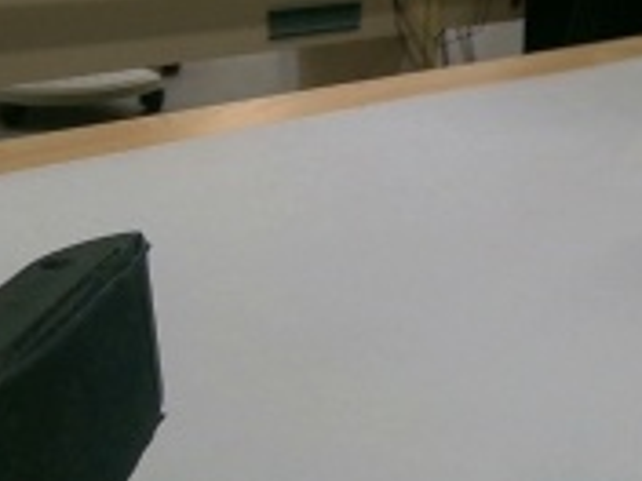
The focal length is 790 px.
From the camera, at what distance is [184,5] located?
147.2 cm

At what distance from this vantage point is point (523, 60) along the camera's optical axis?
641 millimetres

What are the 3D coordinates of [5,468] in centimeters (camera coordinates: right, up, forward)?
(-2.5, -1.8, 6.9)

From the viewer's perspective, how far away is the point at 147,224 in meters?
0.355

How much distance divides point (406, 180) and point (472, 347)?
0.138 metres

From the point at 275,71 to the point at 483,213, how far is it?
2.044m

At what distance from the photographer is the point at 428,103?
0.492 metres

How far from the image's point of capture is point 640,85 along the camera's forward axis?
1.729 ft

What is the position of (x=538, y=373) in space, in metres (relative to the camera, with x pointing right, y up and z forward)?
(0.073, -0.045, 0.260)

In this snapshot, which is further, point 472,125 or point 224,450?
point 472,125

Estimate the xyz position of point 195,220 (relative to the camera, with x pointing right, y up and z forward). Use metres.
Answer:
(-0.054, 0.009, 0.359)

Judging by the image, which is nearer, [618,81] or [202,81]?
[618,81]

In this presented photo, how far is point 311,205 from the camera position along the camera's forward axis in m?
0.370

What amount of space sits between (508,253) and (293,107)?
250 mm

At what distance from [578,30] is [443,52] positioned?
1.230ft

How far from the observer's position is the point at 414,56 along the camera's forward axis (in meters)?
1.752

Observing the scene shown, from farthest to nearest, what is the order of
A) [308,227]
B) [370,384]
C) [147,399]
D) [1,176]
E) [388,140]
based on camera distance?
[388,140], [1,176], [308,227], [370,384], [147,399]

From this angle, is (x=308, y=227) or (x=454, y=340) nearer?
(x=454, y=340)

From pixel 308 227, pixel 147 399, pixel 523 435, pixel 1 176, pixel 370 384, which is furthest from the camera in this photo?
pixel 1 176

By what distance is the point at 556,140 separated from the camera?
1.450 feet

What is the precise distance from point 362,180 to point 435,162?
0.046m

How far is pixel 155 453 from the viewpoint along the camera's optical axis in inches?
9.27

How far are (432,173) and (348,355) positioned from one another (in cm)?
15.6
